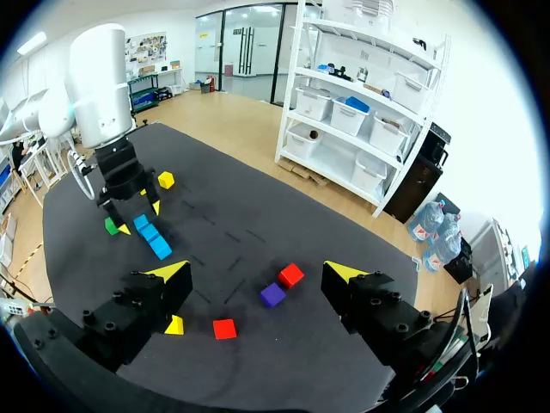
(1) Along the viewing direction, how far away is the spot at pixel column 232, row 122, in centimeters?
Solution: Roughly 231.6 centimeters.
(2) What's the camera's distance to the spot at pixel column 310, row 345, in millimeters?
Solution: Somewhere near 223 millimeters.
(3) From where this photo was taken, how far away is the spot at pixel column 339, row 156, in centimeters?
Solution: It's 170.4 centimeters away.
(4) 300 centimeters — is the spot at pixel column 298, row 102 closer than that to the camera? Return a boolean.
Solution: True
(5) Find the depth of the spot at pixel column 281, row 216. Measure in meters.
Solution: Estimated at 0.412 meters.
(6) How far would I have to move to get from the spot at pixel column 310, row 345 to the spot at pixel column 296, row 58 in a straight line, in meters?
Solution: It's about 1.602 meters.
